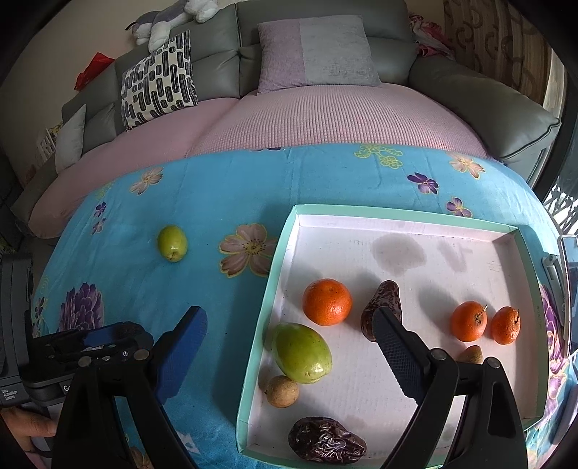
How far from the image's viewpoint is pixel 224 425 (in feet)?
0.442

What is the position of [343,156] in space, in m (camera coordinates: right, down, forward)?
(0.084, -0.140, 0.311)

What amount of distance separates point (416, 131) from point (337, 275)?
0.376 m

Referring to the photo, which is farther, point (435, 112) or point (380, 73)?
point (380, 73)

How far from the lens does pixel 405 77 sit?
1.913 ft

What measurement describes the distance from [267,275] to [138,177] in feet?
1.285

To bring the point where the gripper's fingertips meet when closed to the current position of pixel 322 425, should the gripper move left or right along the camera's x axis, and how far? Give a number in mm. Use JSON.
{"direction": "right", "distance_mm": 22}

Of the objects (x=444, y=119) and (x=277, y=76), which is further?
(x=277, y=76)

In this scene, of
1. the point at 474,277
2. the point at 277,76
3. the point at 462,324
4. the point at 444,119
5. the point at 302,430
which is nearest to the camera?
the point at 302,430

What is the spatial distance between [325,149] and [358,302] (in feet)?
0.832

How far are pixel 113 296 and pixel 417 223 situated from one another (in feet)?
1.240

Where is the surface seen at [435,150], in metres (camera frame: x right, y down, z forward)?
(0.264, -0.175, 0.303)

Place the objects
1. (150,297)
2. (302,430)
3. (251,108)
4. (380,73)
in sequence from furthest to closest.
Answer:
(380,73) > (251,108) > (150,297) > (302,430)

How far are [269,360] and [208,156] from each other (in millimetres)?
357

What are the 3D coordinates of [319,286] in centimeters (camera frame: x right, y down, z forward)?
(2.4, 2.9, 16.4)

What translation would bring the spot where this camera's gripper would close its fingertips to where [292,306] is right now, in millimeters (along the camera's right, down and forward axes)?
(3, 15, 61)

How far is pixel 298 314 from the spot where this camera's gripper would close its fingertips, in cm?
6.0

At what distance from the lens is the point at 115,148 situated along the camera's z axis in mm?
593

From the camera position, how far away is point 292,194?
0.276m

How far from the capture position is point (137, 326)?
177mm

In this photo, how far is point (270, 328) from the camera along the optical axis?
0.563 feet

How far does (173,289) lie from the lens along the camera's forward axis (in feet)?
0.721

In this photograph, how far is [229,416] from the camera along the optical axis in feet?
0.460

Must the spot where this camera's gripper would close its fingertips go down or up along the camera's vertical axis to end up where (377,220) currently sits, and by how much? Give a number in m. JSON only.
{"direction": "up", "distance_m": 0.065}

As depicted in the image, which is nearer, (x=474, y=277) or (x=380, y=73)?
(x=474, y=277)

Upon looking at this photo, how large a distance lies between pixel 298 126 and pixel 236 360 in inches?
16.31

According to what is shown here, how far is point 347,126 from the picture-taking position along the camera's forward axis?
37.4 cm
